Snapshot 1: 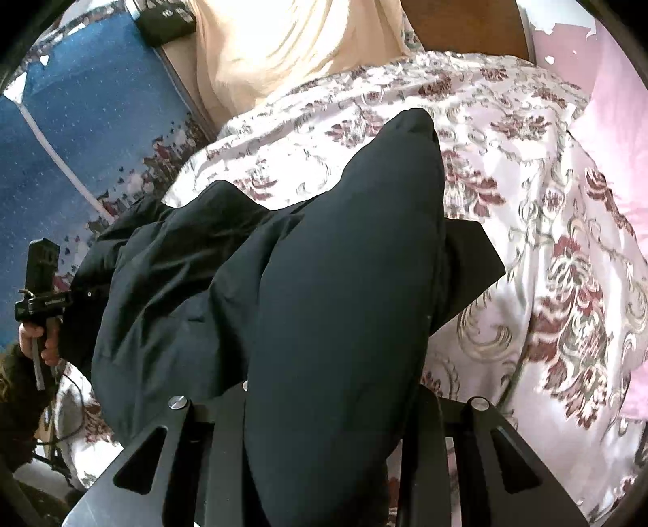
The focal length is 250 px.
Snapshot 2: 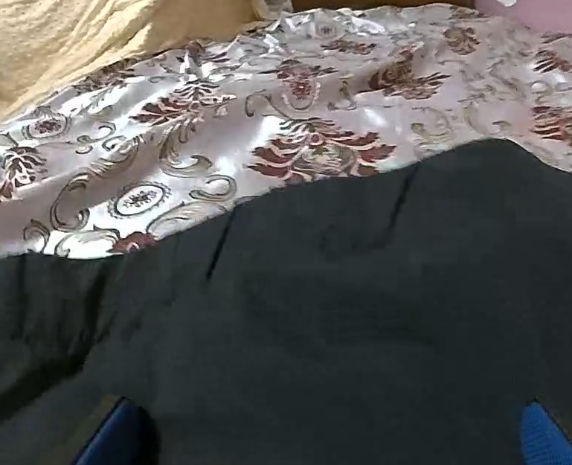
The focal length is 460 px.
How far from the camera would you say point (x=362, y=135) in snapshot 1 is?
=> Around 0.471 m.
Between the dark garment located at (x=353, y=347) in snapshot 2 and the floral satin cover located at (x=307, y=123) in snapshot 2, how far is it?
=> 0.453 m or so.
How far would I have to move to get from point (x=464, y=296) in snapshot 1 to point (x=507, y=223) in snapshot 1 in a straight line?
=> Straight line: 0.218 m.
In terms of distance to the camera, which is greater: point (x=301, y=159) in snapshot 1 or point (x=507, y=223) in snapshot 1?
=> The farther one is point (x=301, y=159) in snapshot 1.
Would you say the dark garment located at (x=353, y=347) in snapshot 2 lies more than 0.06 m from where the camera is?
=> Yes.
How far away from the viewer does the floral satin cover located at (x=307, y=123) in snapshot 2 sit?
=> Approximately 0.548 m.
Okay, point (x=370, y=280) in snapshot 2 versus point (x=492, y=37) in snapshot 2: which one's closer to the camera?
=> Should be point (x=370, y=280) in snapshot 2.
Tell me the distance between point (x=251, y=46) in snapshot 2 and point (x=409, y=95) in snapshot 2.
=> roughly 0.572 m
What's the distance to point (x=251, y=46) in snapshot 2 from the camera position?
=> Depth: 1.065 m.
